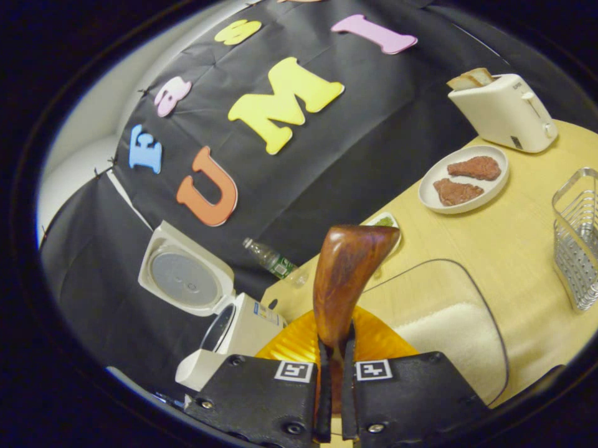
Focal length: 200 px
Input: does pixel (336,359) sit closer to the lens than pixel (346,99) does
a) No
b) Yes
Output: b
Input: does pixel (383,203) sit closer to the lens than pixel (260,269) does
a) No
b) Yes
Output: b
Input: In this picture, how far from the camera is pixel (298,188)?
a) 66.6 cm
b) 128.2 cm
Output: a
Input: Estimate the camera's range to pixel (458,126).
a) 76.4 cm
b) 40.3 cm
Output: b
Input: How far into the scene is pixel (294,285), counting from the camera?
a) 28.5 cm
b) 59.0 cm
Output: b
